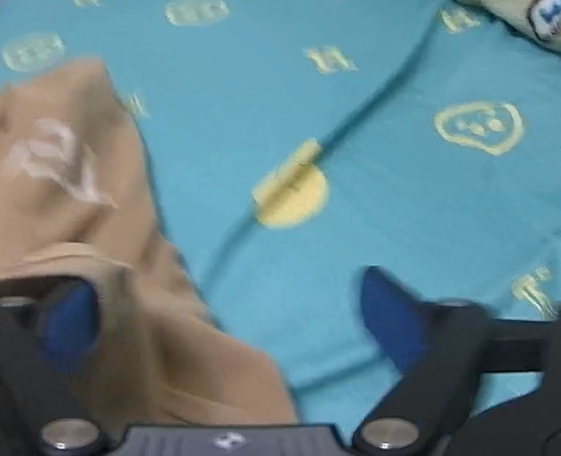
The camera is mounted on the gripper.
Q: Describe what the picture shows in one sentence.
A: A black gripper with blue-padded fingers is over a teal printed sheet, with a brown piece of fabric bunched up at the left.
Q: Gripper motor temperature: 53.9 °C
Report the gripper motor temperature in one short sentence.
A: The gripper motor temperature is 53.9 °C.
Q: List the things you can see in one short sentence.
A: I can see a teal sheet with yellow prints, a brown cloth with white markings, the gripper with blue pads, and part of a pale patterned item in the top right corner.
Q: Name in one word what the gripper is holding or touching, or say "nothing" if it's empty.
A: Cloth
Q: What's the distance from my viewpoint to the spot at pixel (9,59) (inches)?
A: about 22.7 in
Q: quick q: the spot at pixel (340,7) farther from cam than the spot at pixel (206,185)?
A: yes
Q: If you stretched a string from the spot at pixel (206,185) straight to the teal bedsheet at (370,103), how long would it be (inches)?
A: about 6.6 in
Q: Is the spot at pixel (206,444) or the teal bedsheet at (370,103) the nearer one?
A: the spot at pixel (206,444)
